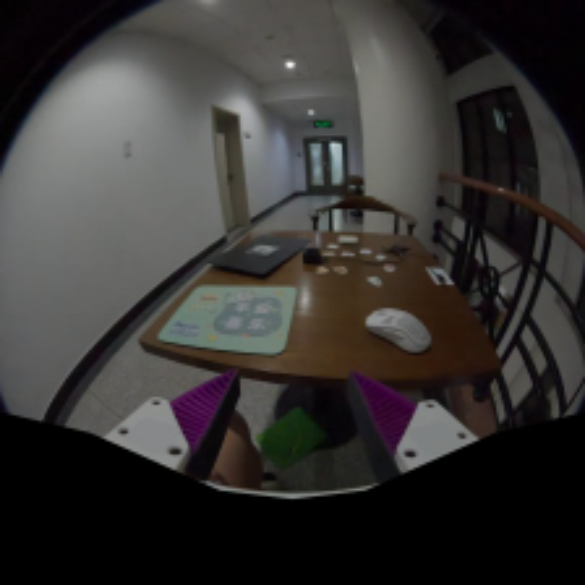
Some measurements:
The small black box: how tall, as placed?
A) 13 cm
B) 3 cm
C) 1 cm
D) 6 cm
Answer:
B
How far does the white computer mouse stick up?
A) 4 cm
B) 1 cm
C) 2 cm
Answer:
A
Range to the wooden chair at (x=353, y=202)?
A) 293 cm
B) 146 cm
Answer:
B
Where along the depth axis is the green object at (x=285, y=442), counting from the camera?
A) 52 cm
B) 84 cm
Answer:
B
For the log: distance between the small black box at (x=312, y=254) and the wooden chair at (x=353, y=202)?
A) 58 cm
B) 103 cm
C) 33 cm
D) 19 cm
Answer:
B
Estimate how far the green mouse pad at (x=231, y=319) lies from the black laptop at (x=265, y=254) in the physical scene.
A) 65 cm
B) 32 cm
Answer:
B
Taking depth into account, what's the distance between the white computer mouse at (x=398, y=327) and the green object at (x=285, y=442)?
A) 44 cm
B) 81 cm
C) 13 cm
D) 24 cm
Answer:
B
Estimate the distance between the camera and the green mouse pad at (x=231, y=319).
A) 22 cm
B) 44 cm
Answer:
B
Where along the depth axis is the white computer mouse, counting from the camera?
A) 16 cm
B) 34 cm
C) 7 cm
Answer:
B
